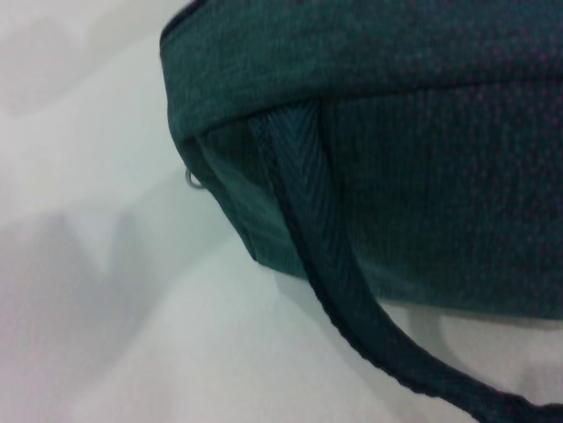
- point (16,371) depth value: 28.9 cm
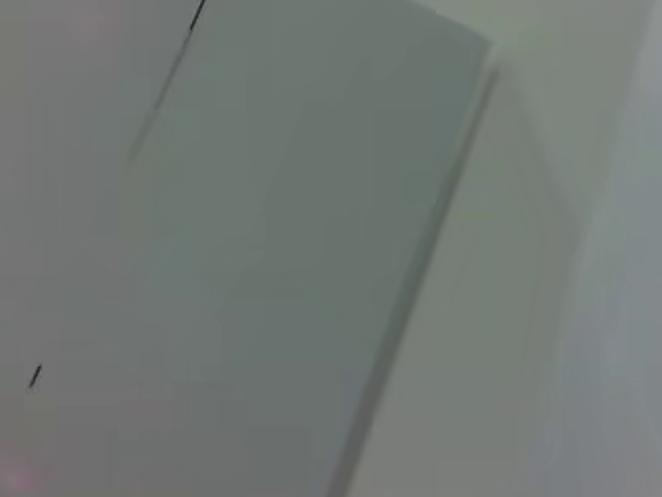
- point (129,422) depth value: 136.4 cm
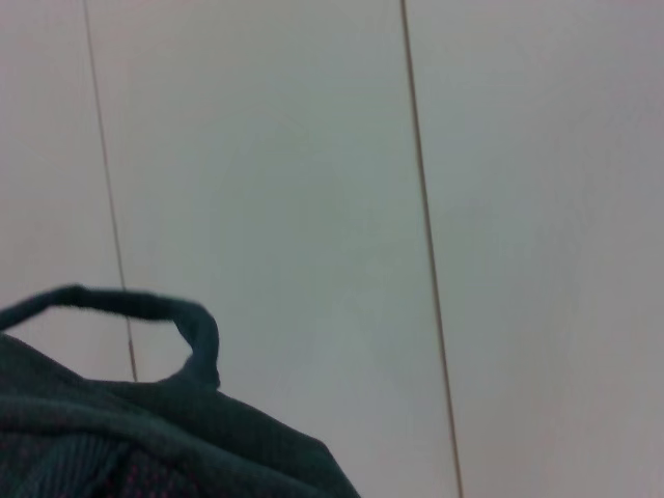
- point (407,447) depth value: 50.4 cm
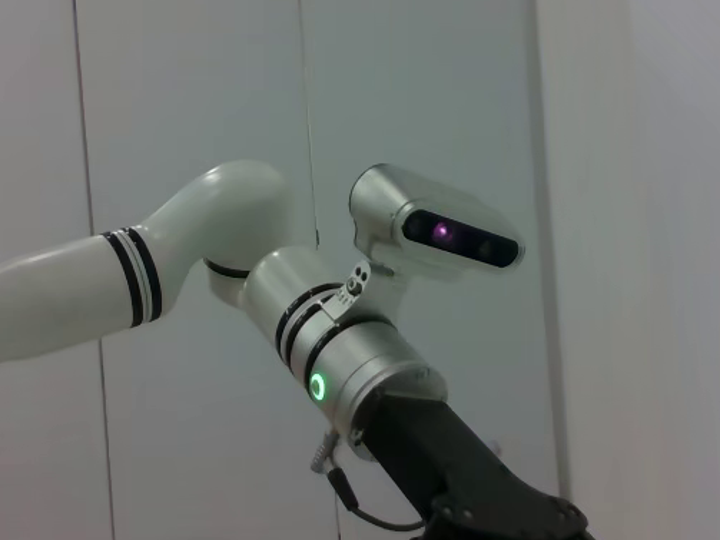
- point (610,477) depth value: 121.4 cm
